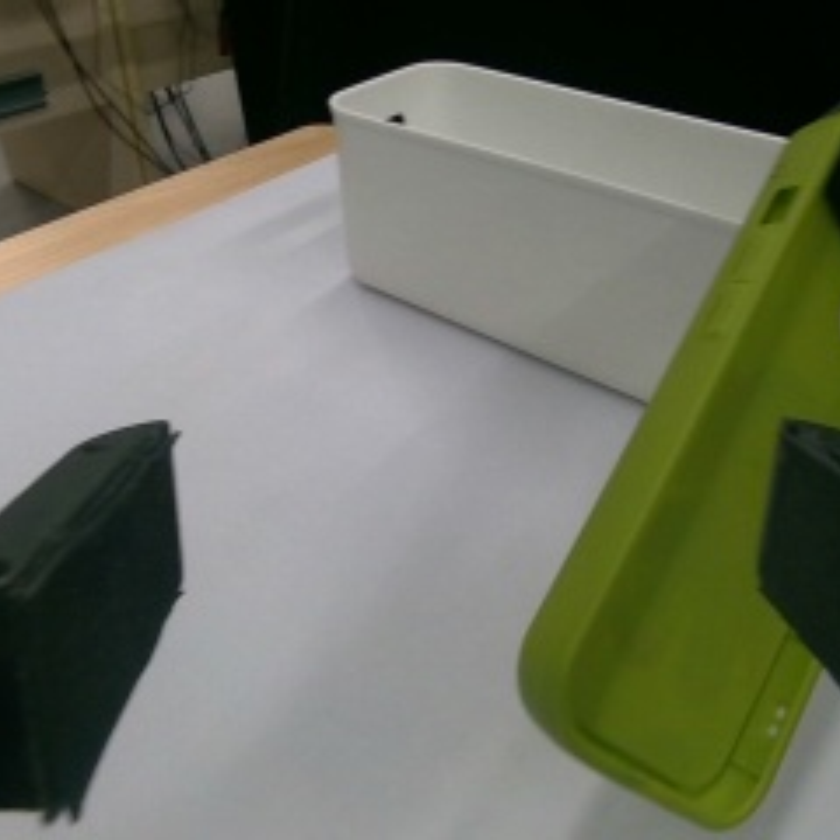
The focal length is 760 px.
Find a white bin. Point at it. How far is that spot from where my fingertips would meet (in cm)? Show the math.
Where the fingertips would meet: at (457, 470), depth ~ 11.4 cm
White bin: at (547, 201), depth ~ 30.2 cm
Ahead = object depth - fingertip depth = 30.2 - 11.4 = 18.8 cm
Right of the fingertips ~ 5.2 cm
Down from the fingertips ~ -9.5 cm
Distance = sqrt(ahead**2 + right**2 + down**2) = sqrt(18.8**2 + 5.2**2 + (-9.5)**2) = 21.7 cm
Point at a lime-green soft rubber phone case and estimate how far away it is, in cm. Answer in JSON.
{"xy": [666, 666], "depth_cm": 16.1}
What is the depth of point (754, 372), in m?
0.173
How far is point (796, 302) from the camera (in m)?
0.177
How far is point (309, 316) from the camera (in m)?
0.384
